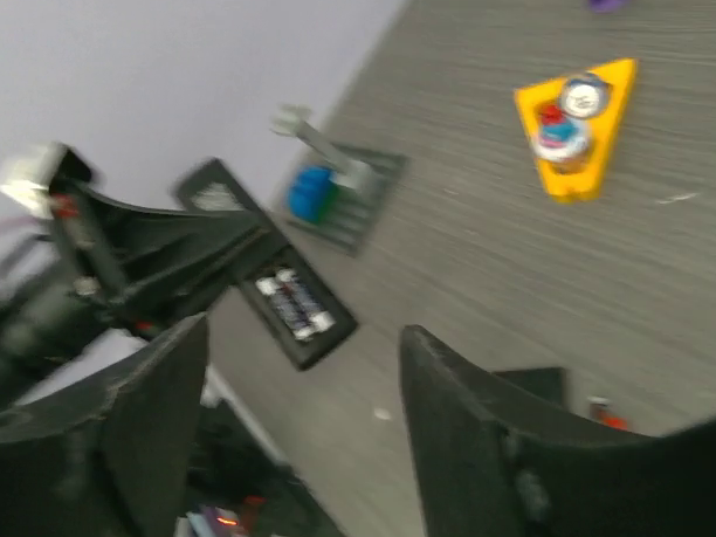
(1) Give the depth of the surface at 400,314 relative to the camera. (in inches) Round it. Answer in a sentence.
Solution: The range from the camera to the surface at 400,314 is 20 inches.
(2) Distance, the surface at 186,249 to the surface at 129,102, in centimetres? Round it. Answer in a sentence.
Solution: A straight line from the surface at 186,249 to the surface at 129,102 would be 40 centimetres long.
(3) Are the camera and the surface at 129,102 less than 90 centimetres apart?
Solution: Yes.
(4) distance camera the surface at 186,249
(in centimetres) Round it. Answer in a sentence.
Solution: The surface at 186,249 has a depth from the camera of 28 centimetres.
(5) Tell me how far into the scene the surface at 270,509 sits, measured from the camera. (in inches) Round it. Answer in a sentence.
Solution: The surface at 270,509 has a depth from the camera of 19 inches.
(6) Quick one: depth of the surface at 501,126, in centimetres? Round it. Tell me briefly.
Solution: The surface at 501,126 sits 52 centimetres from the camera.
